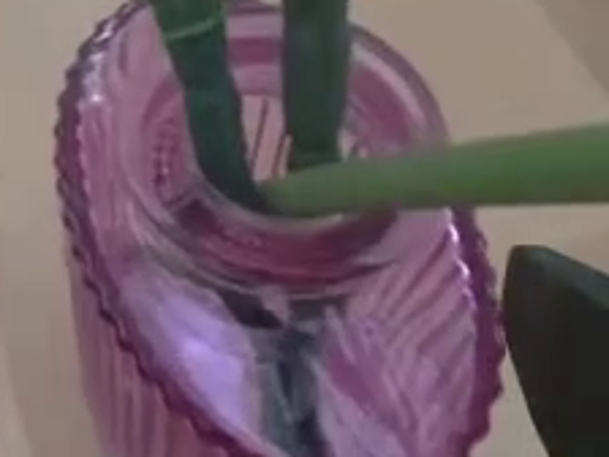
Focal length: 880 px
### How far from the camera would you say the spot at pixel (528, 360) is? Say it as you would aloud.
Eleven centimetres.

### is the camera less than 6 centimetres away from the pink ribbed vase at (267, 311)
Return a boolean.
False

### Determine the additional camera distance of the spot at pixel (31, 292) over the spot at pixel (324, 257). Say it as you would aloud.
Six centimetres.

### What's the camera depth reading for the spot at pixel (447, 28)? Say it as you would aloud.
Twenty-one centimetres.

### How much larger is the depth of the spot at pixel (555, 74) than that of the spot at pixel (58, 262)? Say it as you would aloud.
Four centimetres.

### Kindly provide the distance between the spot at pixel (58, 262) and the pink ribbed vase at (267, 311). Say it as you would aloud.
Eight centimetres.

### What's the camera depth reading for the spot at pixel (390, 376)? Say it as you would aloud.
Ten centimetres.

